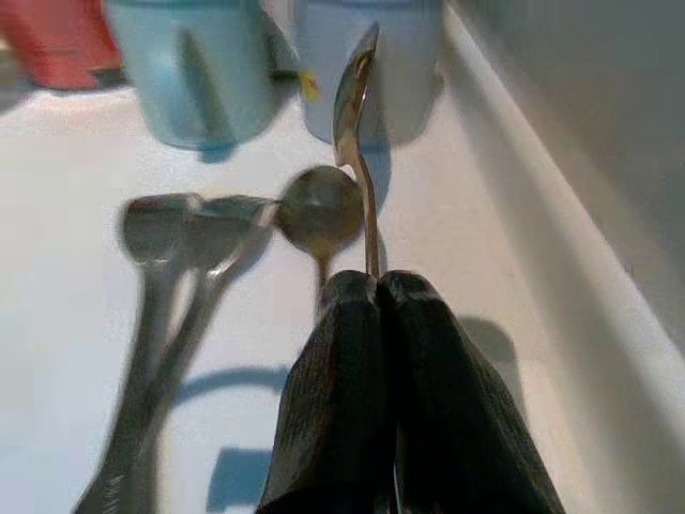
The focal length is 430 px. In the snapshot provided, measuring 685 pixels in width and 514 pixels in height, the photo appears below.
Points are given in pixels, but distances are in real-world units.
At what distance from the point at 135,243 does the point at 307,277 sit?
0.234 feet

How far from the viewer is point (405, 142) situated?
0.218m

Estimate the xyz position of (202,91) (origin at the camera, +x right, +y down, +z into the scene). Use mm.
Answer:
(-66, -77, 209)

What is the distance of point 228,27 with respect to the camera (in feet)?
0.672

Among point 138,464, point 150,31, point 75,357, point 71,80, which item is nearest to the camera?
point 138,464

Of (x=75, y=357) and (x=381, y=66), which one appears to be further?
(x=381, y=66)

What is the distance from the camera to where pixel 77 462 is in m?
0.117

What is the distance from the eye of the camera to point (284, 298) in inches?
6.14

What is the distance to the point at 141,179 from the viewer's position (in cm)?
21.4

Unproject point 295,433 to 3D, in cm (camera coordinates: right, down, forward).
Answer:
(-0.6, 2.6, 6.1)

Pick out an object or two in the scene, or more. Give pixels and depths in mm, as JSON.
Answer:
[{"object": "spoon", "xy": [347, 126], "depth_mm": 153}]

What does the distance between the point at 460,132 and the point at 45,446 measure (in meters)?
0.211

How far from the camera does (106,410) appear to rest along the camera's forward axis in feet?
0.418

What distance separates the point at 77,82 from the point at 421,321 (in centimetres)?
30.1

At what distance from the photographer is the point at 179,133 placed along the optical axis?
0.709 feet

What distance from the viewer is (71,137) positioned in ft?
0.804

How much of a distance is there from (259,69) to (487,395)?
222 millimetres

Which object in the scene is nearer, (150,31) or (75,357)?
(75,357)
